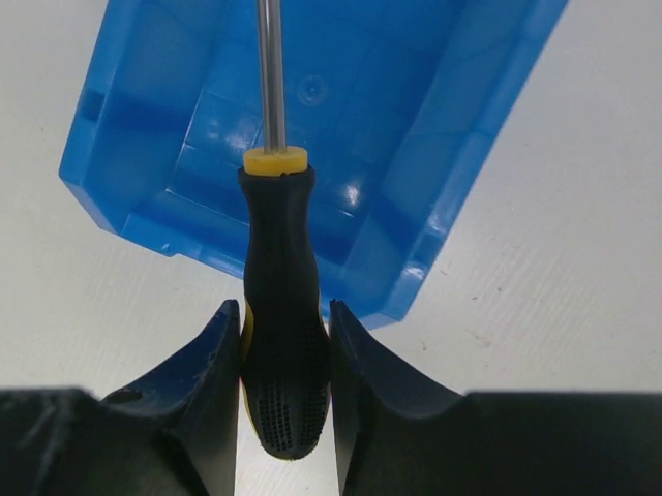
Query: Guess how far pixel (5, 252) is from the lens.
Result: roughly 28.4cm
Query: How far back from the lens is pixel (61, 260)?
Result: roughly 28.7cm
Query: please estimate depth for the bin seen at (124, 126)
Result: roughly 19.1cm
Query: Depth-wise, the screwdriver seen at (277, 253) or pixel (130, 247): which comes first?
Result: the screwdriver seen at (277, 253)
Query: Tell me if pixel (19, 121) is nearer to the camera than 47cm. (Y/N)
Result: Y
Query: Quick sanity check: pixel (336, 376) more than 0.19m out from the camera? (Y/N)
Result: N
